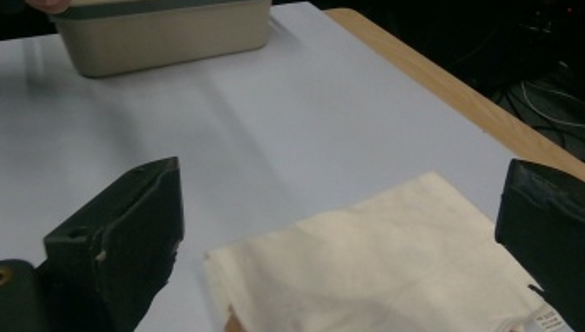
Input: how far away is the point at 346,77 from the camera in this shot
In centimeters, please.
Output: 48.4 cm
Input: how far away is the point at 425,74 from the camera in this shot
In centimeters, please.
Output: 54.6 cm
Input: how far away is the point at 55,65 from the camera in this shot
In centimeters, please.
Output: 44.8 cm
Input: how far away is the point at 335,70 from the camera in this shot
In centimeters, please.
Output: 49.4 cm
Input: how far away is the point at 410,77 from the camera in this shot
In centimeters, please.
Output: 53.3 cm
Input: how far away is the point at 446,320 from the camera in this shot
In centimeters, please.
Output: 24.7 cm
